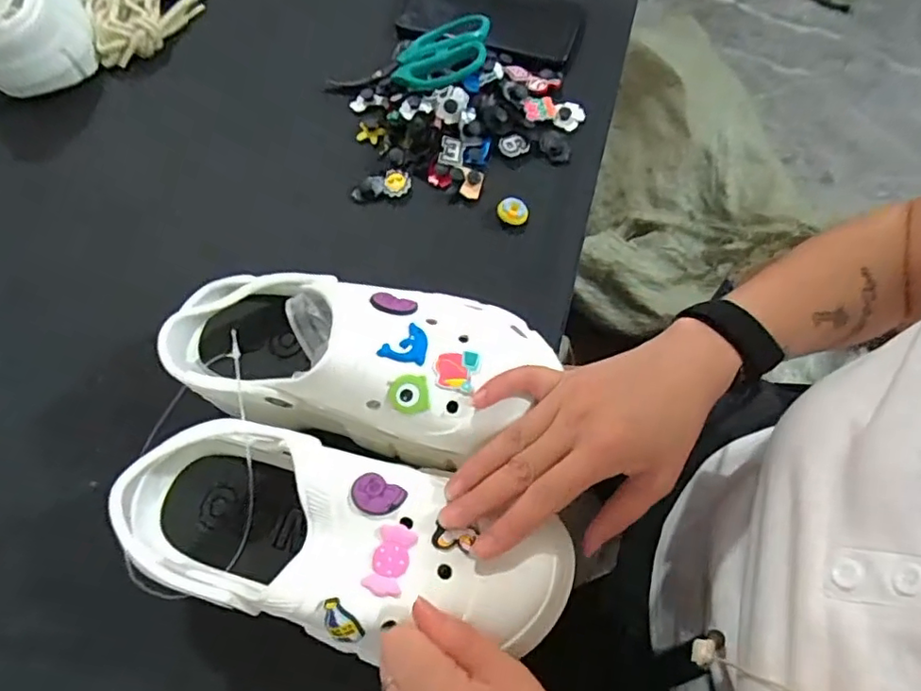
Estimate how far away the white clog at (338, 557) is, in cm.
29.5
